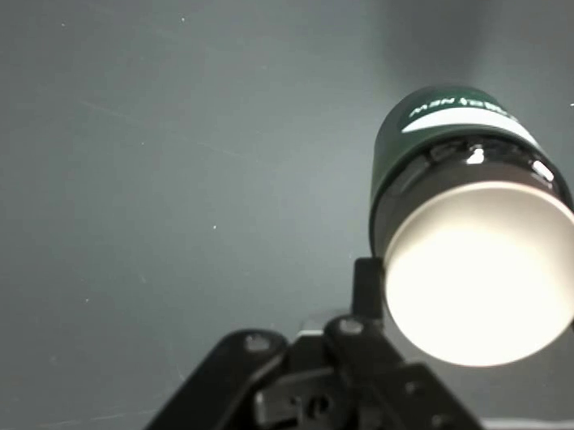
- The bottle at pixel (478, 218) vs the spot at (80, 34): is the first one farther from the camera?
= no
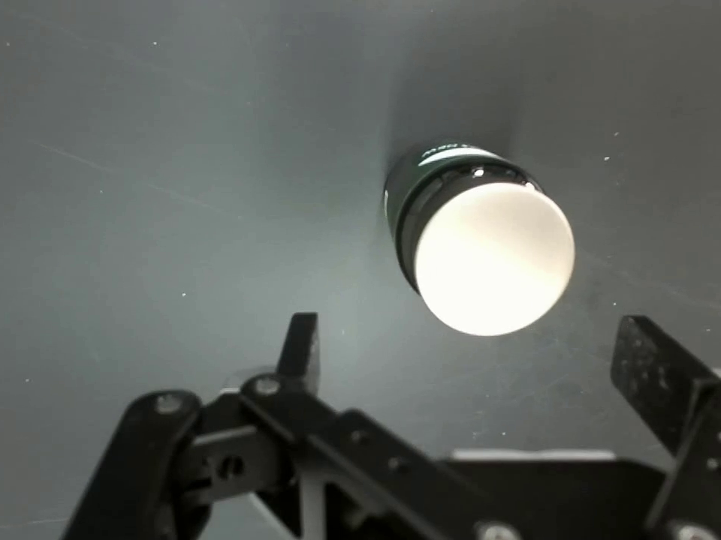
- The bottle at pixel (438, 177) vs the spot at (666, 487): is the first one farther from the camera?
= yes
